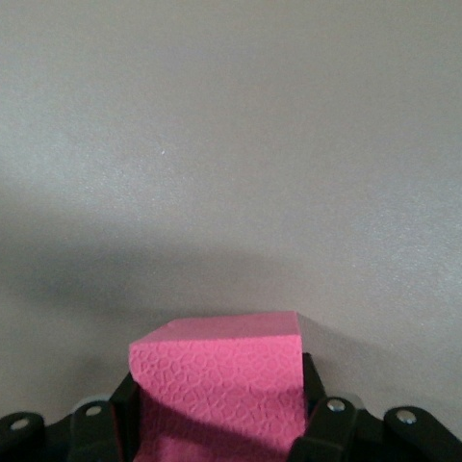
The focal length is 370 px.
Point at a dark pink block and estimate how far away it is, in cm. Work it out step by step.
Location: (219, 379)
Endpoints: (142, 394), (302, 385)
Size in the image = √((302 − 142)² + (394 − 385)²) = 160 px
Real size ≈ 5.5 cm
Distance from the camera = focal length × real size ÷ size in the image = 370 × 5.5 ÷ 160 = 12.7 cm
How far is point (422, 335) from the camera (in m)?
0.17
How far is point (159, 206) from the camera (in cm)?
19.5
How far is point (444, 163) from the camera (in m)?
0.18
